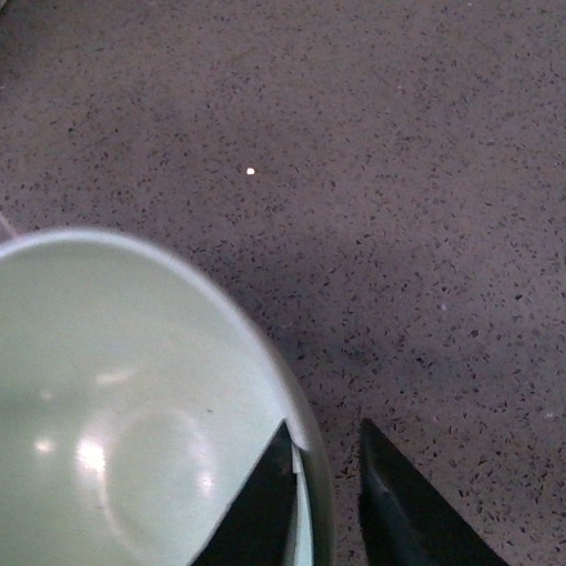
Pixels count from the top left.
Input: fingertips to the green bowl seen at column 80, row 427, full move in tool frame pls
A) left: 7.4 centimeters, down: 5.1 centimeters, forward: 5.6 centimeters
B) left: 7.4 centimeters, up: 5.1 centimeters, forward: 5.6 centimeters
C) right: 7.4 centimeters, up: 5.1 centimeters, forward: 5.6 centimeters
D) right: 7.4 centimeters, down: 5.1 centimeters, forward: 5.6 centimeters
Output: A
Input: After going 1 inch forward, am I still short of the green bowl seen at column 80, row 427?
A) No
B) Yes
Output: B
